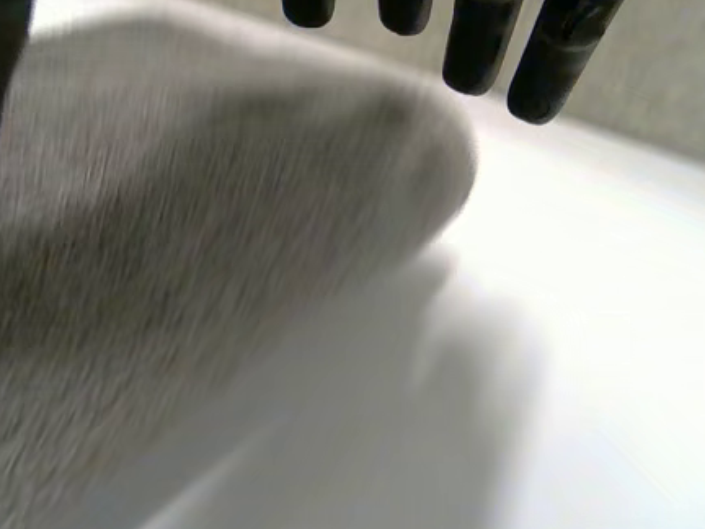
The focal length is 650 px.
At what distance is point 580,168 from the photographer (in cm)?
47.9

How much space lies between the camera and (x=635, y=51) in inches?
23.53

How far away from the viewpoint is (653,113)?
1.990 ft

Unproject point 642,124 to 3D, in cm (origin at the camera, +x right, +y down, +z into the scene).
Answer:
(26.1, -12.7, 61.4)

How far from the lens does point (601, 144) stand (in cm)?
56.8

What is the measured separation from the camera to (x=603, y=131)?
0.626m

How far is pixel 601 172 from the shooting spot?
0.483 metres

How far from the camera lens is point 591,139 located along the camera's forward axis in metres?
0.572

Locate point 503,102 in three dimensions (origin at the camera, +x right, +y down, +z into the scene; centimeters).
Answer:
(13.8, -15.0, 61.3)

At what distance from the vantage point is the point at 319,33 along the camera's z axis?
724 mm

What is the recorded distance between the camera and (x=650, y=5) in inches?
22.89
